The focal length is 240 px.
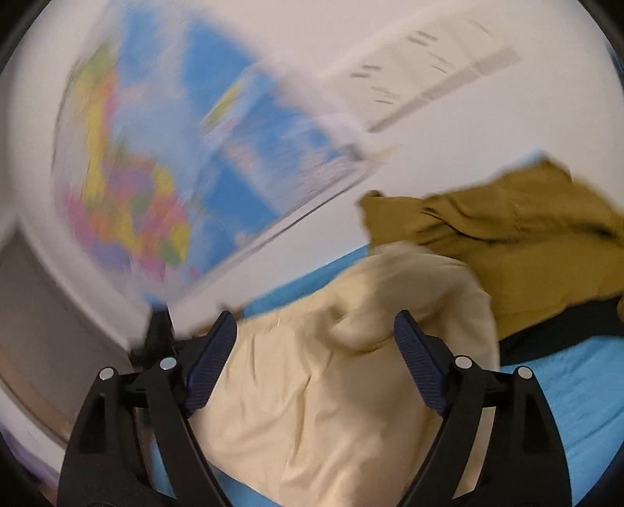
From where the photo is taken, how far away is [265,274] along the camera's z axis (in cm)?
47.5

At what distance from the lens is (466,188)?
222 mm

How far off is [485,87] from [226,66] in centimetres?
33.8

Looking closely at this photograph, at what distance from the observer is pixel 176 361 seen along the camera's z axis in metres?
0.07

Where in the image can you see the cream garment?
(312,409)

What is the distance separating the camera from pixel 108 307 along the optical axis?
0.84 meters

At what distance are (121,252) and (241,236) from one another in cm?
43.9

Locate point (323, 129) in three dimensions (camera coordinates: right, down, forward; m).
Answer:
(0.014, -0.159, 0.282)

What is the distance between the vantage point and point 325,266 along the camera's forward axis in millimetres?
435

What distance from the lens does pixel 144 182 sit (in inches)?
14.85

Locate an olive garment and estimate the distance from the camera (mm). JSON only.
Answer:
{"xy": [507, 242], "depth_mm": 165}

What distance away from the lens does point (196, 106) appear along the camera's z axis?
27.7 centimetres

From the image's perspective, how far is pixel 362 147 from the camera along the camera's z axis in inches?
11.30

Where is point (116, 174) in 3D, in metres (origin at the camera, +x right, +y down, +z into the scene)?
(-0.429, -0.171, 0.374)

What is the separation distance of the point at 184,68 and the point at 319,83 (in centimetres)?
20.7

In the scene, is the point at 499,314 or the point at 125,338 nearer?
the point at 499,314

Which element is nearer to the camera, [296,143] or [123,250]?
[296,143]

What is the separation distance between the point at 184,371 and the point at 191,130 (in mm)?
360

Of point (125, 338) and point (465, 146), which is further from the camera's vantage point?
point (125, 338)
